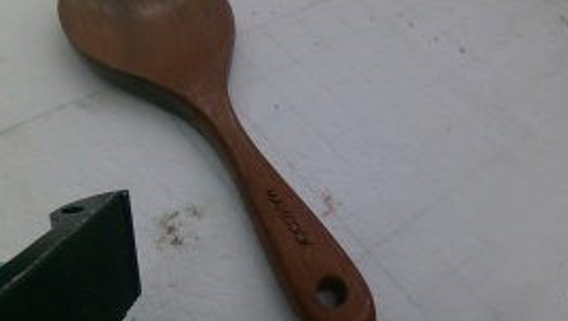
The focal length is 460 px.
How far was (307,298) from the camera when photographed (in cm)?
13.9

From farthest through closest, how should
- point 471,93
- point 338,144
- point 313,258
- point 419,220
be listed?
1. point 471,93
2. point 338,144
3. point 419,220
4. point 313,258

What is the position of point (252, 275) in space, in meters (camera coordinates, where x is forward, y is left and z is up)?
(0.154, 0.011, -0.039)

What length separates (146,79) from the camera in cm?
19.1

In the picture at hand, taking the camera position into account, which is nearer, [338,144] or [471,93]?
[338,144]

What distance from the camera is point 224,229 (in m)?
0.165

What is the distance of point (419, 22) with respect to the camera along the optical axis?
24.7 cm

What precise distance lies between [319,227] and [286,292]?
0.024 meters

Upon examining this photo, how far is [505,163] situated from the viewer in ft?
0.620

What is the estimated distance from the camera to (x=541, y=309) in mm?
150

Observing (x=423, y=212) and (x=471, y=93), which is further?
(x=471, y=93)

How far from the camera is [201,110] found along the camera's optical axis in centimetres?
18.2

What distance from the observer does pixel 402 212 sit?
172mm

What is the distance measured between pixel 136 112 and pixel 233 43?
54mm

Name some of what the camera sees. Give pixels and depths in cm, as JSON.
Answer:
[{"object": "wooden spoon", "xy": [212, 123], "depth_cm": 17.9}]

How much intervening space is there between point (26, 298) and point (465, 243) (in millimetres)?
145

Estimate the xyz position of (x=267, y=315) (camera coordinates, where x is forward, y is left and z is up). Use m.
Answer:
(0.146, 0.005, -0.050)

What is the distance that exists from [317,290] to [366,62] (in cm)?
12.4
